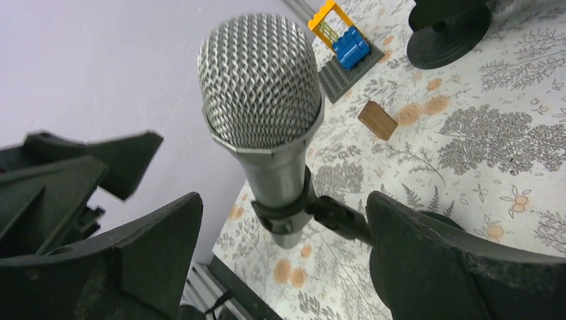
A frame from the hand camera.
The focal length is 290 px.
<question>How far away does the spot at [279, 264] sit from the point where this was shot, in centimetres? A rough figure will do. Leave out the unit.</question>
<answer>47</answer>
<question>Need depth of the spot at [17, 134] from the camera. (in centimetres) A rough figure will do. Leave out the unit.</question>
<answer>50</answer>
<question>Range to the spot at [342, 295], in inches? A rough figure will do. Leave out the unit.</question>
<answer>14</answer>
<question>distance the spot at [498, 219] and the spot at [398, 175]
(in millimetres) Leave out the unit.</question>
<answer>125</answer>
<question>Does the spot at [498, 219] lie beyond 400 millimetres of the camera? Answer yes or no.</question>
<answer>no</answer>
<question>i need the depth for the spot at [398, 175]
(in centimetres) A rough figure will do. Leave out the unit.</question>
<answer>38</answer>
